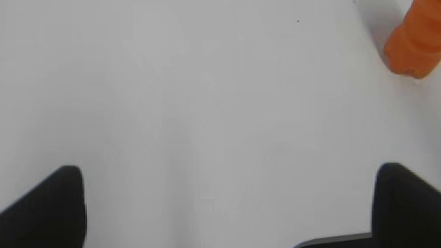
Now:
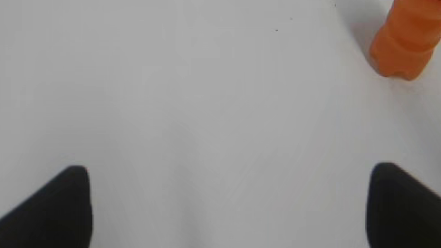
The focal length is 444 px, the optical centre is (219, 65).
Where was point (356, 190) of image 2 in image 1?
[361, 176]
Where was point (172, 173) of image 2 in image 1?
[193, 147]
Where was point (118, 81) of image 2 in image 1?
[145, 58]
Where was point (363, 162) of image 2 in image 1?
[370, 151]
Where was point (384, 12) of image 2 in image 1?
[401, 12]
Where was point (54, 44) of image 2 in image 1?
[87, 18]
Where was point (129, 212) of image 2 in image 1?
[152, 178]
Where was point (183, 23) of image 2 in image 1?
[208, 7]
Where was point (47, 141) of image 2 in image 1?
[79, 108]
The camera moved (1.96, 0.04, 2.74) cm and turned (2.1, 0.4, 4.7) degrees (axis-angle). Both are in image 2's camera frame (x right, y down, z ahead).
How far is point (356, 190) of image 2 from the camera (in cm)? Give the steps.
Match in image 1: (361, 176)
Lens distortion: small
Without the rotation = (361, 176) rotated by (-2.1, -0.4, -4.7) degrees = (368, 181)
Shift in x = 368 - 356 = 12 px
Pixels from centre = 368 - 219 = 149 px
Depth = (focal length * move right - pixels from centre * move ahead) / shift = (444 * 1.96 - 149 * 2.74) / 12 = (870.24 - 408.26) / 12 = 461.98 / 12 = 38.5 cm
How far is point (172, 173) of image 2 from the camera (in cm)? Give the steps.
Match in image 1: (193, 147)
Lens distortion: small
Without the rotation = (193, 147) rotated by (-2.1, -0.4, -4.7) degrees = (197, 166)
Shift in x = 197 - 172 = 25 px
Pixels from centre = 197 - 219 = -22 px
Depth = (focal length * move right - pixels from centre * move ahead) / shift = (444 * 1.96 - (-22) * 2.74) / 25 = (870.24 - (-60.28)) / 25 = 930.52 / 25 = 37.2 cm
